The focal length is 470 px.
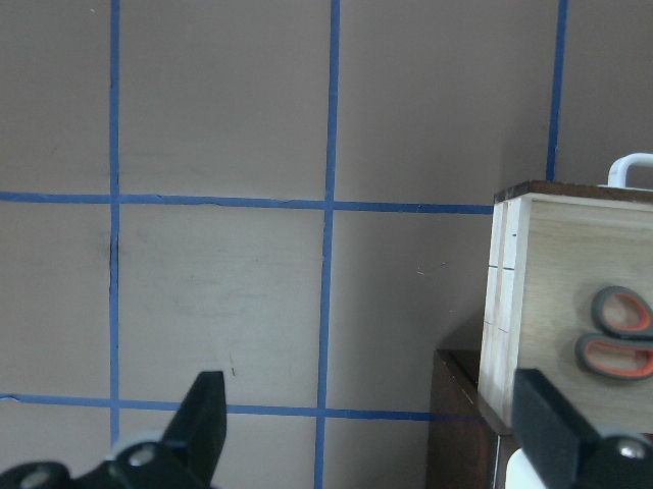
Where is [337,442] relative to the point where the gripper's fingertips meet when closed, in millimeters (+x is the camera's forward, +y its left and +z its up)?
(382, 5, -171)

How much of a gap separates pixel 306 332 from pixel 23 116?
0.40 meters

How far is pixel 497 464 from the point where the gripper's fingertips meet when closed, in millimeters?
221

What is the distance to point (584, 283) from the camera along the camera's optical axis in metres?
0.39

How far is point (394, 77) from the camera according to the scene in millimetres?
518

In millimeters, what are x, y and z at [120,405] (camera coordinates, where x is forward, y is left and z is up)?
(548, 244, -189)

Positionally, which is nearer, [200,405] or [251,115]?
[200,405]

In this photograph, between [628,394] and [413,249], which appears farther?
[413,249]

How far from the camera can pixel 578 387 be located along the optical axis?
1.285 ft

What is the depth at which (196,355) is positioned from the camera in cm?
54.2

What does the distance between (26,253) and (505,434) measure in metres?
0.53

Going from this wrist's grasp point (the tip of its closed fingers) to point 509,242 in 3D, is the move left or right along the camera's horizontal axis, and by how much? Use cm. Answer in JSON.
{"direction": "right", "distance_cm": 13.3}

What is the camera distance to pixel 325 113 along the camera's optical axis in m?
0.52

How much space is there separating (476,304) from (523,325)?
0.482 ft

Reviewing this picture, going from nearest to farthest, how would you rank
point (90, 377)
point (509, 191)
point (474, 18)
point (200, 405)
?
point (200, 405), point (509, 191), point (474, 18), point (90, 377)

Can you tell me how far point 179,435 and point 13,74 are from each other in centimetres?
57.6

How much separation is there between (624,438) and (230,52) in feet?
1.71

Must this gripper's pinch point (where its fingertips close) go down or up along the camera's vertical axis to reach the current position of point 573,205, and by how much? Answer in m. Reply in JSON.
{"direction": "up", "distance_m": 0.089}

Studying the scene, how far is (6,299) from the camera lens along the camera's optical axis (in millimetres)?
543

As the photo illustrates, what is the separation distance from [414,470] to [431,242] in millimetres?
262

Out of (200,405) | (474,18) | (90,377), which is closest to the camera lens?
(200,405)

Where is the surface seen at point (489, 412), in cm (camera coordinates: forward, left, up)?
(37.1, -12.4, -13.3)

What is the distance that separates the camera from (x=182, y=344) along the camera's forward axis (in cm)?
54.1

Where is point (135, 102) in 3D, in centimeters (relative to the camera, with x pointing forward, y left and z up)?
(52.6, 21.9, 15.8)

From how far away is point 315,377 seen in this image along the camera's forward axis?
0.54 meters

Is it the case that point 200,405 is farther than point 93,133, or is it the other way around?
point 93,133

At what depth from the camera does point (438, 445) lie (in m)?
0.49
